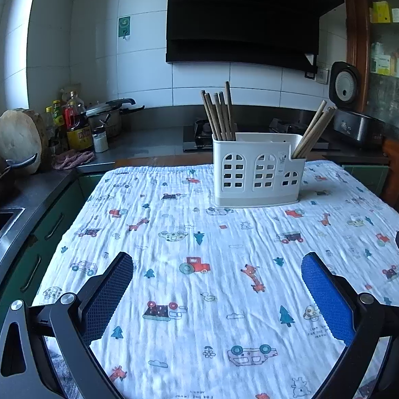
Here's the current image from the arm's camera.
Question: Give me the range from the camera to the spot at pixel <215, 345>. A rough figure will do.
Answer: Roughly 20 centimetres.

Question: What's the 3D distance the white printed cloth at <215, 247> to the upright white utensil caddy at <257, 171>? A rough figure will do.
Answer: Just about 17 centimetres.

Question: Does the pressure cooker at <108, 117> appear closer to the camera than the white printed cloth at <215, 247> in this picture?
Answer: no

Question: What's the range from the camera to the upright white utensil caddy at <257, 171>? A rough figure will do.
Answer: The upright white utensil caddy at <257, 171> sits about 39 centimetres away.

